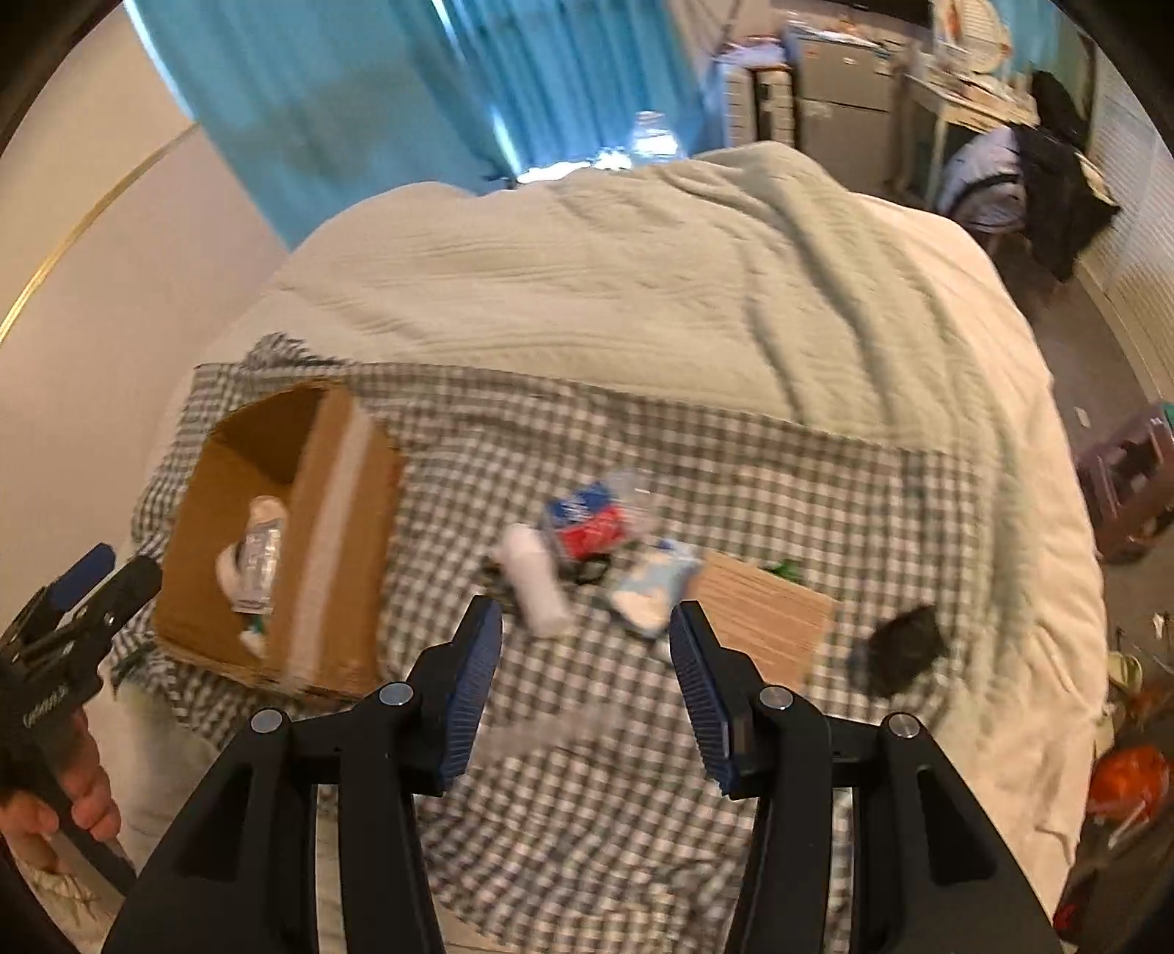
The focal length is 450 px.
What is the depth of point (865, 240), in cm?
43.6
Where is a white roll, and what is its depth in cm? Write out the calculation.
Pixel: (534, 580)
Edge pixels: (507, 527), (559, 637)
Span in pixels = sqrt((559 - 507)**2 + (637 - 527)**2) = 122 px
True span ~ 9.7 cm
Depth = focal length * true span / span in pixels = 450 * 9.7 / 122 = 35.8 cm
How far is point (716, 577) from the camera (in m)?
0.308
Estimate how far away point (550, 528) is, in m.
0.361
